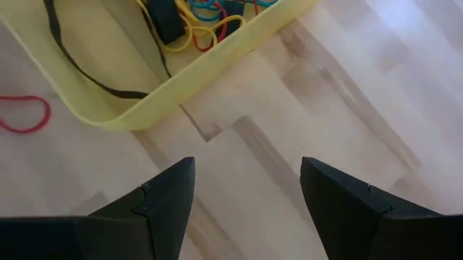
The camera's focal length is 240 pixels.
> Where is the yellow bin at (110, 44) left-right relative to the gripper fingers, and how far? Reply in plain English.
The left/right gap between the gripper fingers and the yellow bin measures 0.116 meters to the left.
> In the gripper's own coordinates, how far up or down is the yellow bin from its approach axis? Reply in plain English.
On the wrist cam picture, the yellow bin is away from where the fingers aim, vertically, by 0.054 meters up.
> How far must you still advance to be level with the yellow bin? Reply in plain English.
Moving straight along its axis, the tool tip reaches the level of the yellow bin after 0.122 meters.
